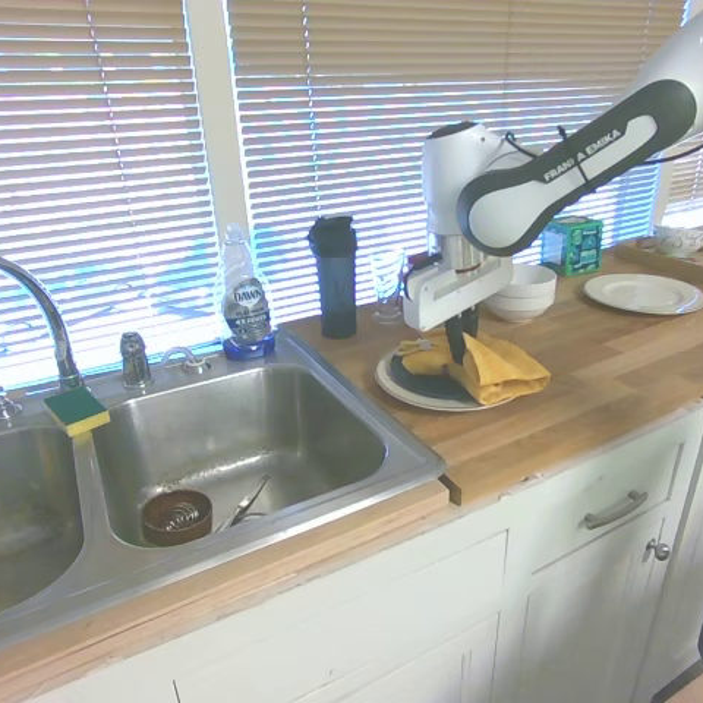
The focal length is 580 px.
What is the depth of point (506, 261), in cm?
87.4
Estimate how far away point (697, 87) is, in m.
0.552
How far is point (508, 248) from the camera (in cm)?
66.0
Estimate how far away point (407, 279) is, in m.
0.781
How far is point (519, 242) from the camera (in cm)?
65.4
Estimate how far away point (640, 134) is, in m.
0.569
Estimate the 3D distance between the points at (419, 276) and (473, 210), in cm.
15.6
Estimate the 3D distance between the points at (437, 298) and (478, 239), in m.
0.154
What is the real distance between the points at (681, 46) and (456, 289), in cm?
38.0
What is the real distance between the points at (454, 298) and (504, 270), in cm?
10.7
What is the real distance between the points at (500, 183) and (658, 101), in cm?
16.4
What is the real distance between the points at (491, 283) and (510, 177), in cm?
25.8
